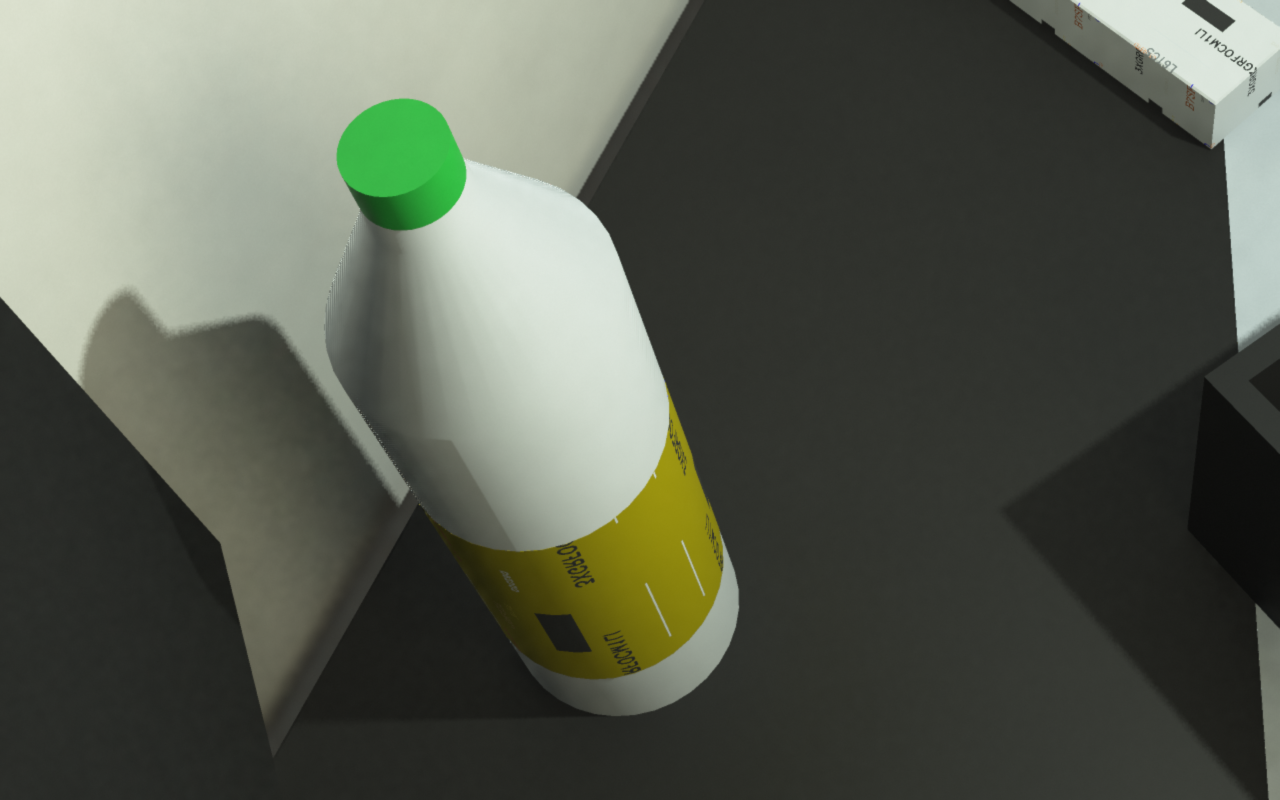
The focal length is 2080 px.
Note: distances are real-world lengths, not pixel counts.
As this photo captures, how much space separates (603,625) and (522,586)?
42 millimetres

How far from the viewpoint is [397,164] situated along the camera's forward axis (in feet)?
1.720

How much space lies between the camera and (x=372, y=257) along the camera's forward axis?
0.551 m

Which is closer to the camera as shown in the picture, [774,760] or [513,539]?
[513,539]

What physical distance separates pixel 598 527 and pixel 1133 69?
13.60 inches

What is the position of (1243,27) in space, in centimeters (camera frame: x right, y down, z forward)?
(24.0, -14.8, 82.9)

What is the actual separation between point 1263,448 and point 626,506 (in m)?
0.203

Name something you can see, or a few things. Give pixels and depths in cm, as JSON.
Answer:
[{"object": "bottle", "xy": [527, 414], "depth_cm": 57.2}]

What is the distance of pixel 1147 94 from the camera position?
2.799ft

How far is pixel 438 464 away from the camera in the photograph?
0.593 meters

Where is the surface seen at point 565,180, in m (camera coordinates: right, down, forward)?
(-0.032, -0.095, 0.904)

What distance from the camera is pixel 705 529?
0.718 m

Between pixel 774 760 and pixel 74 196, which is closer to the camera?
pixel 74 196

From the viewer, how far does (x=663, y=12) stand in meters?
0.938

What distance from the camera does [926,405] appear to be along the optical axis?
0.813 meters

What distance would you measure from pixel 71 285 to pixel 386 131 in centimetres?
14.3

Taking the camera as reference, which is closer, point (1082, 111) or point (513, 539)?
point (513, 539)

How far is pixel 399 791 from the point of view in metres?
0.779
